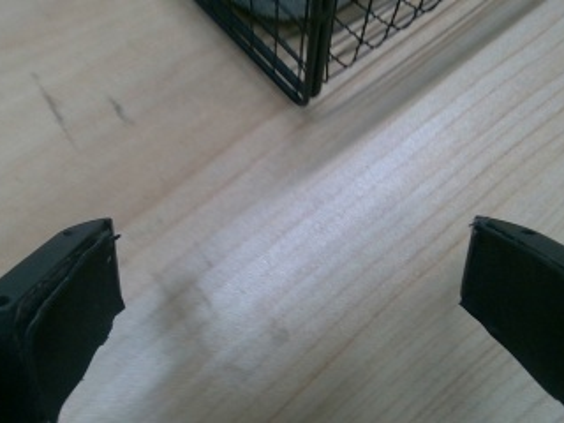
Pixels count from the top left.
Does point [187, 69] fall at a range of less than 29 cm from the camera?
yep
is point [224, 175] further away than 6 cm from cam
yep
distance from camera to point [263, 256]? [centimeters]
Approximately 12.3 cm.
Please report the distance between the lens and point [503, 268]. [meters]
About 0.085 m from the camera.
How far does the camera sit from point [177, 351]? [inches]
Somewhere near 4.5 in.
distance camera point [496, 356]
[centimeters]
I'd estimate 11.4 cm.
